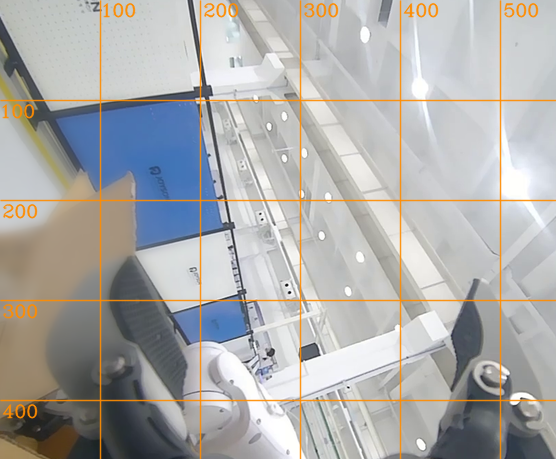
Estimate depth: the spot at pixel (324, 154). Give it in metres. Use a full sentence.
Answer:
The spot at pixel (324, 154) has a depth from the camera of 7.30m.
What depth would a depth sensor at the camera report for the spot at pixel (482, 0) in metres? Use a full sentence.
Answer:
The distance from the camera to the spot at pixel (482, 0) is 3.97m.
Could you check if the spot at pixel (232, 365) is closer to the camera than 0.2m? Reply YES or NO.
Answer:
NO
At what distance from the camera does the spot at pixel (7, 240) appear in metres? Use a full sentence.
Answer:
The depth at the spot at pixel (7, 240) is 0.35m.
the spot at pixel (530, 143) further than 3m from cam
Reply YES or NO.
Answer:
YES
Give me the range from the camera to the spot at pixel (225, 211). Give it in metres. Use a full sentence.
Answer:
The spot at pixel (225, 211) sits 3.41m from the camera.
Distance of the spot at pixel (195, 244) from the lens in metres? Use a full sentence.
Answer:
The spot at pixel (195, 244) lies at roughly 3.60m from the camera.
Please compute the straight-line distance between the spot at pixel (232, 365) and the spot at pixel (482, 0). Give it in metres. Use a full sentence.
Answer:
The vector from the spot at pixel (232, 365) to the spot at pixel (482, 0) has a length of 5.32m.
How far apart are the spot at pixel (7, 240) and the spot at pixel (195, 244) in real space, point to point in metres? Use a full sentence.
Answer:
The spot at pixel (7, 240) and the spot at pixel (195, 244) are 3.30m apart.
